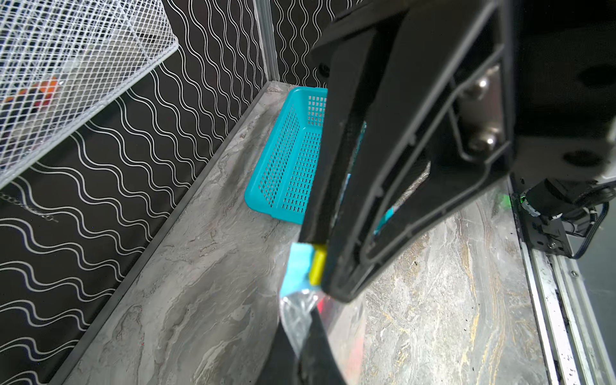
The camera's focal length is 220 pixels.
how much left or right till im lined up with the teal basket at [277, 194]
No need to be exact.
5 centimetres to the left.
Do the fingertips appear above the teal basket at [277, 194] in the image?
No.
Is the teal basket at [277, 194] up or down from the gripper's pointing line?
Down.
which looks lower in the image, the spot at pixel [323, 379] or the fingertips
The spot at pixel [323, 379].
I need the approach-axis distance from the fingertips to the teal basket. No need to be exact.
Roughly 37 centimetres.
